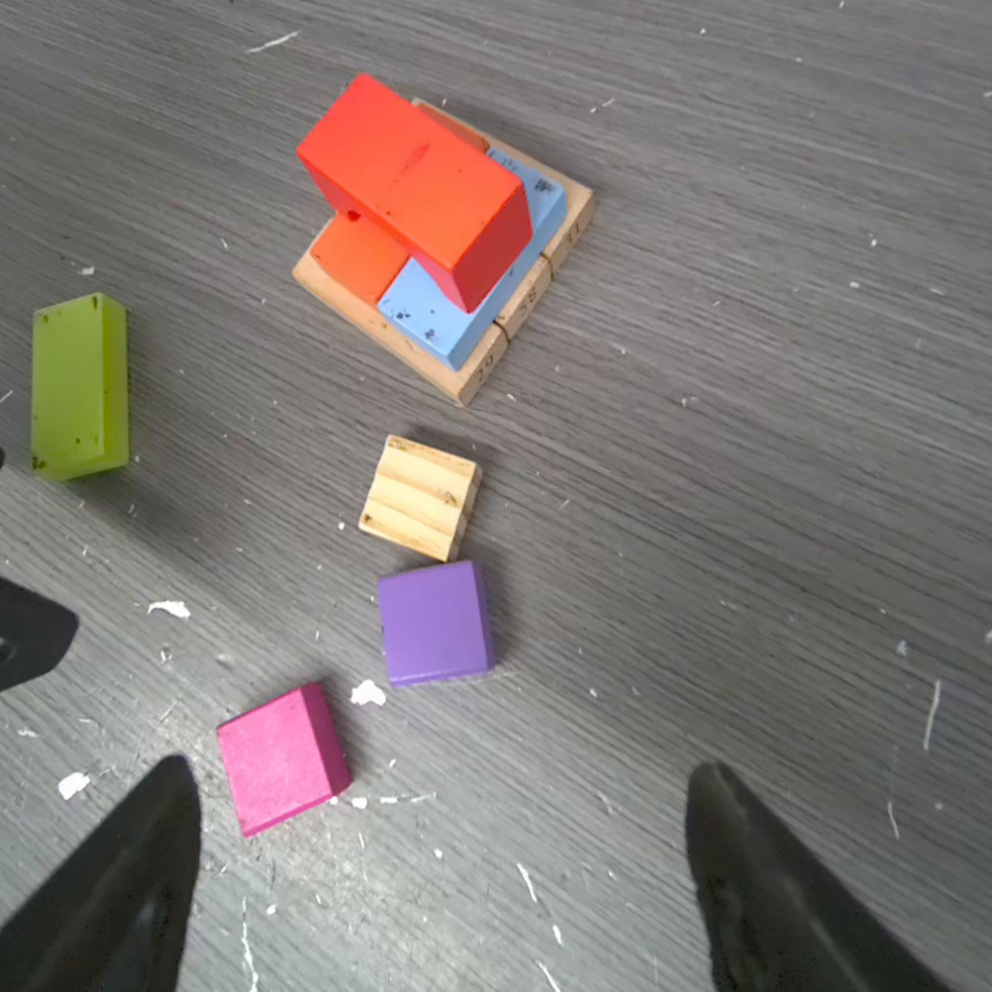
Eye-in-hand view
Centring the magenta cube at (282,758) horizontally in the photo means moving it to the right.
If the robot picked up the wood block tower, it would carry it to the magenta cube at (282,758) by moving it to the left in the frame.
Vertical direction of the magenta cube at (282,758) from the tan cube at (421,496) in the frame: down
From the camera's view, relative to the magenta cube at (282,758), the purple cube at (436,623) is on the right.
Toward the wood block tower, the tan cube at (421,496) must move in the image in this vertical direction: up.
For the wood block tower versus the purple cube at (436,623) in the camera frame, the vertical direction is up.
